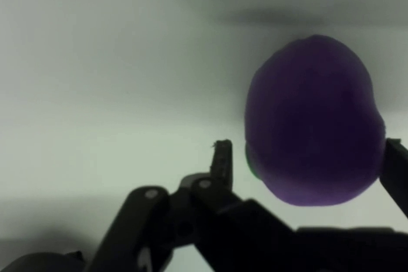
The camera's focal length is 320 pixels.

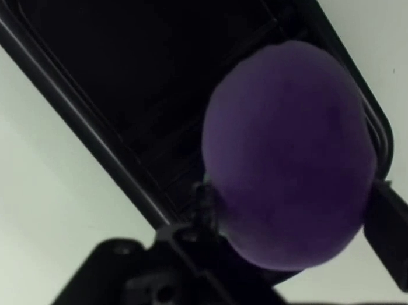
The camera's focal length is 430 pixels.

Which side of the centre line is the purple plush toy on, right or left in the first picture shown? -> right
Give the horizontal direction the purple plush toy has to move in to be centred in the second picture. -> left
